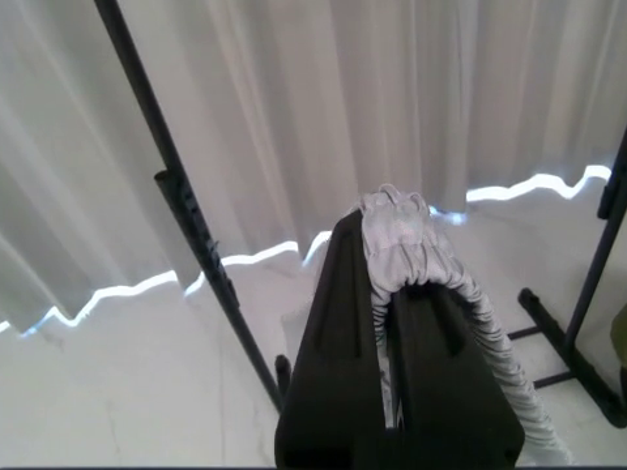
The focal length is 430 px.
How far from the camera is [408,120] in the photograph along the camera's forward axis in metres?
1.23

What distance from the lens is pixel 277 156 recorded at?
1.21 m

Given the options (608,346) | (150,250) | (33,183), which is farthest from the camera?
(150,250)

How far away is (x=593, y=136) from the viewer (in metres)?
1.41

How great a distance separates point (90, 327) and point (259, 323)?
54.6 cm

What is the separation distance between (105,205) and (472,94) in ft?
3.65

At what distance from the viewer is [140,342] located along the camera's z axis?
1.28 metres

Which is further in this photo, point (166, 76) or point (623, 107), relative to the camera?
point (623, 107)

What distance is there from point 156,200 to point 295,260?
0.47 m

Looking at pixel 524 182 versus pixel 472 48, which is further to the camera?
pixel 524 182

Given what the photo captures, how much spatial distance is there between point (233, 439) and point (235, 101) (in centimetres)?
84.7

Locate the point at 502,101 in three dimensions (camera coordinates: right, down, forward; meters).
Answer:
(0.585, -0.414, 1.279)

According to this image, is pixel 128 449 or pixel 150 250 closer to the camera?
pixel 128 449

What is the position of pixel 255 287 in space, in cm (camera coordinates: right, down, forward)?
(-18.0, 16.8, 137.1)

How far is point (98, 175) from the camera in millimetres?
1179

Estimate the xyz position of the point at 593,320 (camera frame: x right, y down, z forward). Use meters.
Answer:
(0.750, 0.229, 1.088)

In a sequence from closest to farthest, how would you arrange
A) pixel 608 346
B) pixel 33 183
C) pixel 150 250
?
1. pixel 608 346
2. pixel 33 183
3. pixel 150 250

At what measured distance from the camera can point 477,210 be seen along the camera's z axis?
1.48 metres

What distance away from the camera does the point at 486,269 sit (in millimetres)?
1282

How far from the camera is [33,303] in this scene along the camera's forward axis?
4.499ft

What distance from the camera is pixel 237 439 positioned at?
40.00 inches

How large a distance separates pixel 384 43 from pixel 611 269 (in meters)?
0.93

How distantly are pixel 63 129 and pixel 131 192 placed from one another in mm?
224
